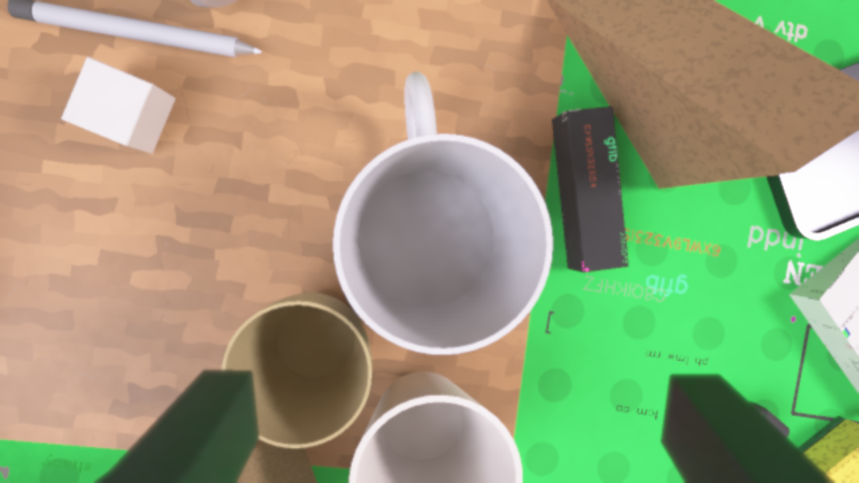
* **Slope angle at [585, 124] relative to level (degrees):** 0
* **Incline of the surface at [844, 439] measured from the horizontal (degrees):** 90
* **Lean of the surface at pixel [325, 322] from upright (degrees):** 90
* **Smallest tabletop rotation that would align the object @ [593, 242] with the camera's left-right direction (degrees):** 83
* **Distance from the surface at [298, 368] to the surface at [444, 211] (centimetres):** 13.1
